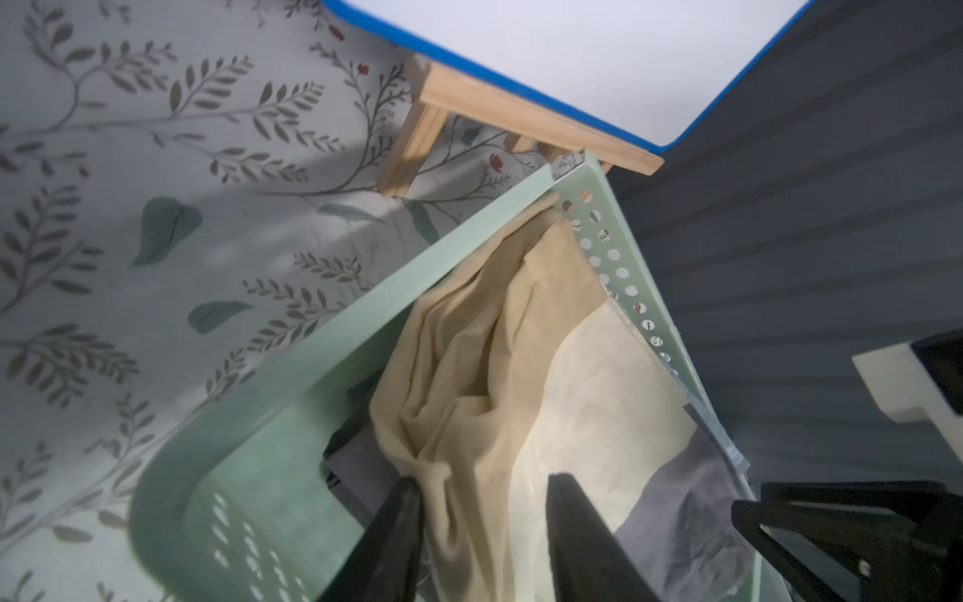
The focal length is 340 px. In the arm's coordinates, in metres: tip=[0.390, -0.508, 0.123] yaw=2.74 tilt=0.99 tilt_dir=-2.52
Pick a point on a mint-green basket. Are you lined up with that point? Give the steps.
Mint-green basket: at (249, 458)
Going straight down, the gripper lands at: (443, 481)
Gap right in the picture ≈ -0.046 m
Gap up in the picture ≈ 0.003 m
Picture right, in the arm's axes = (cos(yaw), sin(yaw)) = (cos(2.74), sin(2.74)) = (-0.920, 0.391)
Picture up, in the arm's axes = (-sin(yaw), cos(yaw)) = (-0.391, -0.920)
Move = gap right × picture right + gap up × picture up = -0.046 × (-0.920, 0.391) + 0.003 × (-0.391, -0.920) = (0.041, -0.021) m
New position = tip + move = (0.390, -0.508) + (0.041, -0.021) = (0.431, -0.529) m
Distance to move = √(0.041² + (-0.021)²) = 0.046 m
Lined up (within 0.02 m)? 0.046 ≥ 0.02, so no
